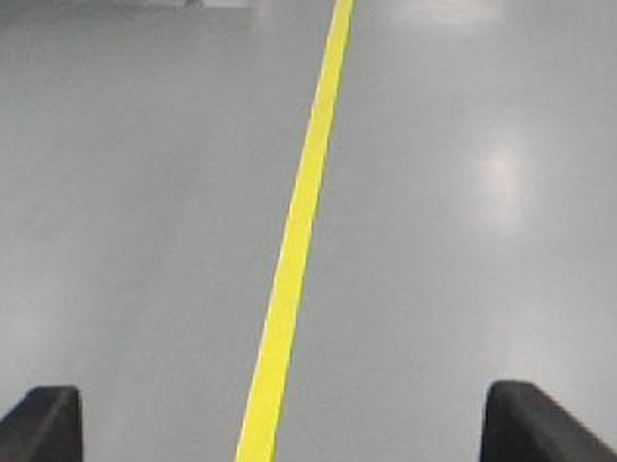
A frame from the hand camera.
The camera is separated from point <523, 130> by 241 cm.
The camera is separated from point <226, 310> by 182 cm.
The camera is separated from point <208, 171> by 226 cm.
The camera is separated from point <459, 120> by 245 cm.
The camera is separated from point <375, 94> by 259 cm.
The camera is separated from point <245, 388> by 164 cm.
